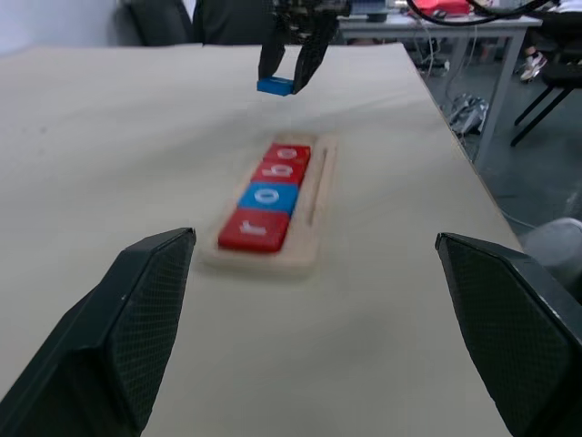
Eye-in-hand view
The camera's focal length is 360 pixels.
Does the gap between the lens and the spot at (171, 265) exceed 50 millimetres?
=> yes
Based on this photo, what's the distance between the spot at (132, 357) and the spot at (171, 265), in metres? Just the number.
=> 0.022
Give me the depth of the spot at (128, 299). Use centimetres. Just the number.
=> 6.2
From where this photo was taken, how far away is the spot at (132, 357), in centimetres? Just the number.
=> 6.4
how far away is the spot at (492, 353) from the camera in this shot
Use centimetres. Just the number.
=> 7.5
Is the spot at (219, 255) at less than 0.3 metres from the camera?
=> yes
